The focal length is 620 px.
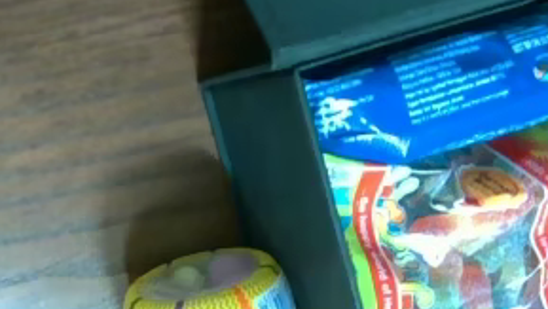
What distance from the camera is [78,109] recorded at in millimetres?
218

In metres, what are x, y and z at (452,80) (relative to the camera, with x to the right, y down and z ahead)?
(0.058, -0.025, 0.219)

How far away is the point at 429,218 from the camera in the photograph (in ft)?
0.763

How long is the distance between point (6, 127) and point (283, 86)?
106mm

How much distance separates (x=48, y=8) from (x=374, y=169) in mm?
130

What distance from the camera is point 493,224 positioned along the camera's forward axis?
0.788 ft

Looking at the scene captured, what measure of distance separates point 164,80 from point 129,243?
0.206 feet

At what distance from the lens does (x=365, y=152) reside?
216mm

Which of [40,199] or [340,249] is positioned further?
[40,199]

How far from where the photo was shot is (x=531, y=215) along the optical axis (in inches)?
9.65

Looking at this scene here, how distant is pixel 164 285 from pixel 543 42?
0.154 meters

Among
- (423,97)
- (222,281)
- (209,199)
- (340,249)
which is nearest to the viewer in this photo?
(340,249)

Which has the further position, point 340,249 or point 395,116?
point 395,116

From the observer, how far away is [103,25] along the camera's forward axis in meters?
0.219

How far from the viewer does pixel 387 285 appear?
22.7cm

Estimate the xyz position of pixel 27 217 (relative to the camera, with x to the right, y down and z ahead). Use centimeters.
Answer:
(-9.0, 2.3, 21.4)

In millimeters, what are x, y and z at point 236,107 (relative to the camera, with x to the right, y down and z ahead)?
(-14, -16, 211)

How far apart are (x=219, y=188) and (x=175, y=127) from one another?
2.9cm

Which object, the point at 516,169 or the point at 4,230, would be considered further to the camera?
the point at 516,169

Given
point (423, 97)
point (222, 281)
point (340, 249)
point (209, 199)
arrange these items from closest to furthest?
1. point (340, 249)
2. point (222, 281)
3. point (423, 97)
4. point (209, 199)

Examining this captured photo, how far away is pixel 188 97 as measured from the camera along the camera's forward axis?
0.765 ft

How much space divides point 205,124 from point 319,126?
0.159ft

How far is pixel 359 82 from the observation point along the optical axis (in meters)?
0.211
